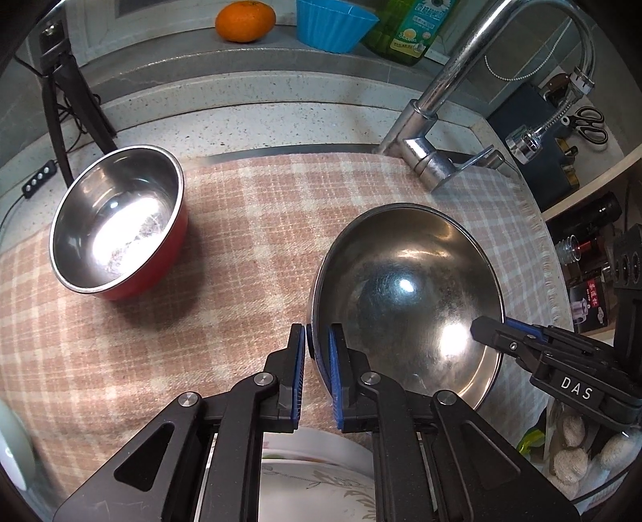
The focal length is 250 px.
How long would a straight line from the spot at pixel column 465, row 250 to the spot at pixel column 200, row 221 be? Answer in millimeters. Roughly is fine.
203 mm
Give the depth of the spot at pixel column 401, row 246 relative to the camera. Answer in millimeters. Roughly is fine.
162 mm
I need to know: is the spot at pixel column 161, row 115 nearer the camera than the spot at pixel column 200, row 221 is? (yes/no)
no
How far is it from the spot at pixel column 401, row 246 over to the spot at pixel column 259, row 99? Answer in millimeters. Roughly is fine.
275 mm
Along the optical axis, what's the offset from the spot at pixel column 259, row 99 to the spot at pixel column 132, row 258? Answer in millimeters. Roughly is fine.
-120 mm
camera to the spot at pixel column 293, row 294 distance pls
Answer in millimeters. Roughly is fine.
178 mm
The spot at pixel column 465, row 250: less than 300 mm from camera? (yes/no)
yes
